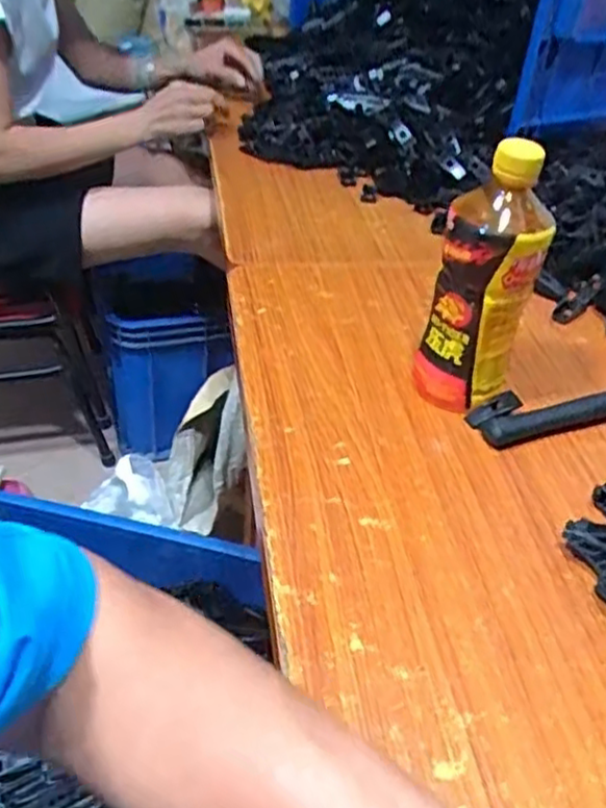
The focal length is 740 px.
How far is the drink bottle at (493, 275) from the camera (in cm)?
52.7
